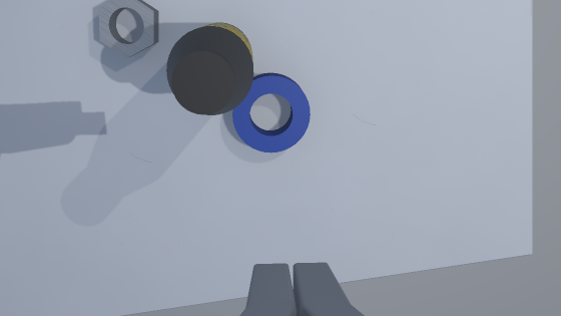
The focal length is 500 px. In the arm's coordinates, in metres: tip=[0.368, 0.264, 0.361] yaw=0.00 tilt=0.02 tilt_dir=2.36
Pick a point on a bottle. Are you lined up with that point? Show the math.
Bottle: at (210, 70)
Where the gripper would land: (261, 97)
Error right in the image ~ -0.027 m
Error up in the image ~ 0.037 m
Image right, in the arm's axes = (cos(yaw), sin(yaw)) = (cos(0.00), sin(0.00)) = (1.000, 0.000)
Image up, in the arm's axes = (-sin(yaw), cos(yaw)) = (0.000, 1.000)
Move = error right * image right + error up * image up = -0.027 * (1.000, 0.000) + 0.037 * (0.000, 1.000) = (-0.027, 0.037) m
New position = tip + move = (0.368, 0.264) + (-0.027, 0.037) = (0.341, 0.301) m
Distance to move = sqrt((-0.027)**2 + 0.037**2) = 0.046 m
Lined up (within 0.02 m)? 0.046 >= 0.02, so no
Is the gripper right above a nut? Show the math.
Nut: at (111, 29)
Where the gripper would land: (261, 97)
Error right in the image ~ -0.108 m
Error up in the image ~ 0.053 m
Image right, in the arm's axes = (cos(yaw), sin(yaw)) = (cos(0.00), sin(0.00)) = (1.000, 0.000)
Image up, in the arm's axes = (-sin(yaw), cos(yaw)) = (0.000, 1.000)
Move = error right * image right + error up * image up = -0.108 * (1.000, 0.000) + 0.053 * (0.000, 1.000) = (-0.108, 0.053) m
New position = tip + move = (0.368, 0.264) + (-0.108, 0.053) = (0.260, 0.317) m
Distance to move = sqrt((-0.108)**2 + 0.053**2) = 0.120 m
Lined up (within 0.02 m)? 0.120 >= 0.02, so no
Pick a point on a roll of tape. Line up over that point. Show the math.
Roll of tape: at (282, 133)
Where the gripper would land: (261, 97)
Error right in the image ~ 0.014 m
Error up in the image ~ -0.025 m
Image right, in the arm's axes = (cos(yaw), sin(yaw)) = (cos(0.00), sin(0.00)) = (1.000, 0.000)
Image up, in the arm's axes = (-sin(yaw), cos(yaw)) = (0.000, 1.000)
Move = error right * image right + error up * image up = 0.014 * (1.000, 0.000) + (-0.025) * (0.000, 1.000) = (0.014, -0.025) m
New position = tip + move = (0.368, 0.264) + (0.014, -0.025) = (0.382, 0.239) m
Distance to move = sqrt(0.014**2 + (-0.025)**2) = 0.029 m
Lined up already (within 0.02 m)? 0.029 >= 0.02, so no
